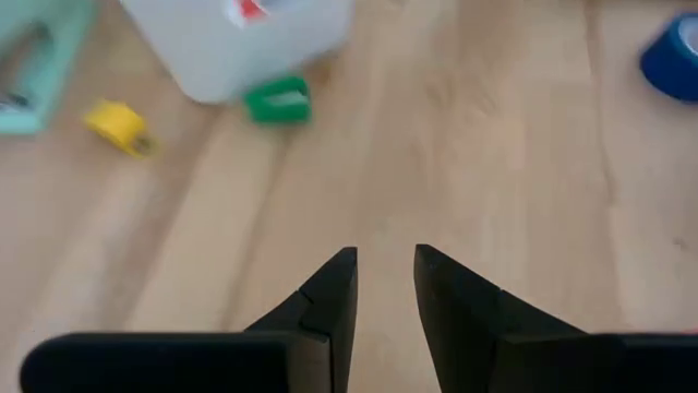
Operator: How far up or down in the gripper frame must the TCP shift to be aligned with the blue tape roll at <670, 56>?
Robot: 6.3 cm up
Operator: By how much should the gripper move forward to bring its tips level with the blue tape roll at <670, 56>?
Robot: 15.2 cm
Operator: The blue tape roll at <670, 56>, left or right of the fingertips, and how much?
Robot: 19.8 cm right
